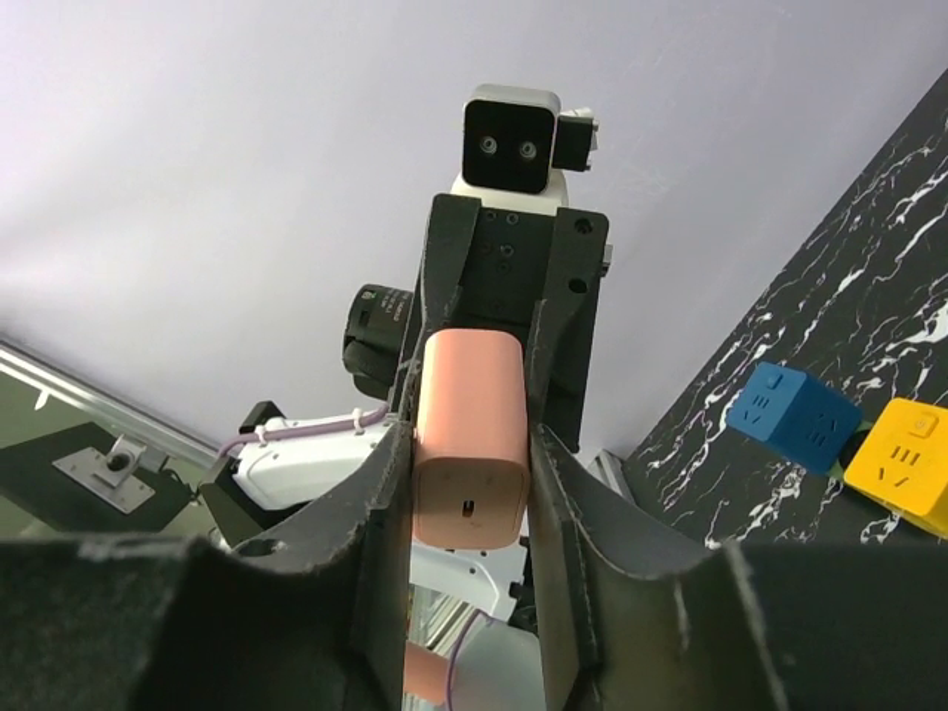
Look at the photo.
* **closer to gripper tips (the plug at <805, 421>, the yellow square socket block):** the yellow square socket block
